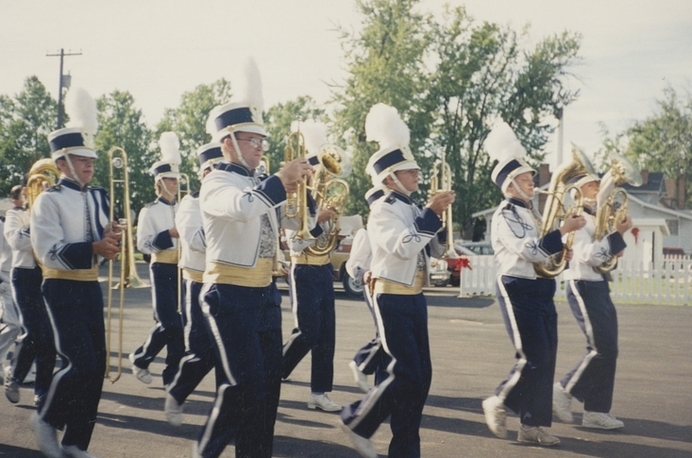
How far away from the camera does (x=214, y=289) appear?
5.15 metres

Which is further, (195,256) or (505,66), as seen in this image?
(505,66)

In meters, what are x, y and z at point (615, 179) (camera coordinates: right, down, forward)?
(2.27, -0.42, 7.61)

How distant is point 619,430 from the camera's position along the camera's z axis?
7.28m

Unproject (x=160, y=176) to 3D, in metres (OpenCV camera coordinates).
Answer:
(-1.92, -0.55, 9.28)

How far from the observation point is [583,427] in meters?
7.41

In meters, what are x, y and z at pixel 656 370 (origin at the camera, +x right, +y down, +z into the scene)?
(3.60, 1.64, 10.45)

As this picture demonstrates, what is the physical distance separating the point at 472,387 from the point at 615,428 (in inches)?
79.4

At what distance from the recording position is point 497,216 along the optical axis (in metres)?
6.96

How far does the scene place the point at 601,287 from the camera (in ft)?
24.8

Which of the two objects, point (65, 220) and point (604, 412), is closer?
point (65, 220)

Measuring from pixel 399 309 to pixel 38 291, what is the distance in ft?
11.6

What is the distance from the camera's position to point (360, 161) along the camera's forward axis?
41246 mm

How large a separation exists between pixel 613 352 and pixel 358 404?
2459 mm

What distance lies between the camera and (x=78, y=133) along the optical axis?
21.2 ft

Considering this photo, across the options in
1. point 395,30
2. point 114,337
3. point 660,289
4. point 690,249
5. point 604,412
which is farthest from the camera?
point 690,249

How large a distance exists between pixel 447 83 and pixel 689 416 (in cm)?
4004

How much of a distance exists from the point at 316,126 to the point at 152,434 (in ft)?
12.0

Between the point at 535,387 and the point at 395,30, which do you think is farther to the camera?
the point at 395,30

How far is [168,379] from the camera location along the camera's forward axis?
838 centimetres

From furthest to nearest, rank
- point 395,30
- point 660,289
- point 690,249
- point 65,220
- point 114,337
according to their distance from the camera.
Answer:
point 690,249 > point 395,30 > point 660,289 > point 114,337 > point 65,220

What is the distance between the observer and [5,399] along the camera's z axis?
8.25 meters

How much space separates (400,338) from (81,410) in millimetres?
2187
